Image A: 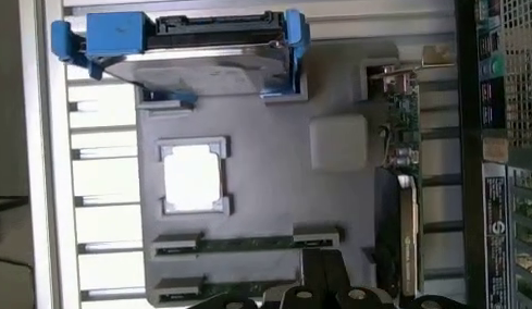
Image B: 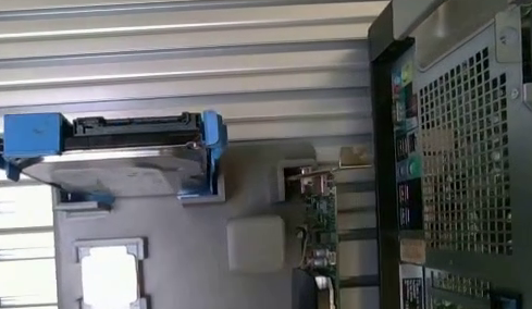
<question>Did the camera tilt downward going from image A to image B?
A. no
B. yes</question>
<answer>A.</answer>
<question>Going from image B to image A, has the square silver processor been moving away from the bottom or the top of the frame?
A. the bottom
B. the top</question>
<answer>A.</answer>
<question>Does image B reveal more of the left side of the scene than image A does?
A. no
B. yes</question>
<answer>A.</answer>
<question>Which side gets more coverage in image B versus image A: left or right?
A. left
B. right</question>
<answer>B.</answer>
